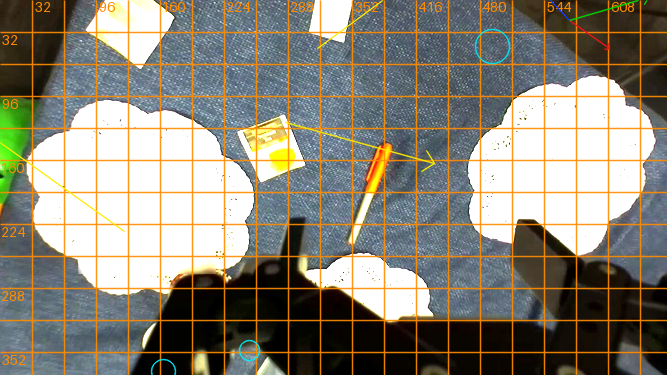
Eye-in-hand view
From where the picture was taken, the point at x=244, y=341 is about 0.116 metres away.
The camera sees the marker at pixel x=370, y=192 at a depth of 0.471 metres.
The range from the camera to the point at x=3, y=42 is 1.028 metres.
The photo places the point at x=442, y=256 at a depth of 0.530 metres.
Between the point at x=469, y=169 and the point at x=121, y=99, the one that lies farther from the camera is the point at x=469, y=169.
